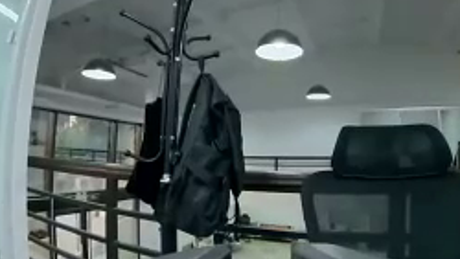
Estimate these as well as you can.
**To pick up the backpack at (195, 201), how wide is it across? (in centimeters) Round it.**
16

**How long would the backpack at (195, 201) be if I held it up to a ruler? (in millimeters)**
358

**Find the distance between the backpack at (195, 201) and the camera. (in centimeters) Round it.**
63

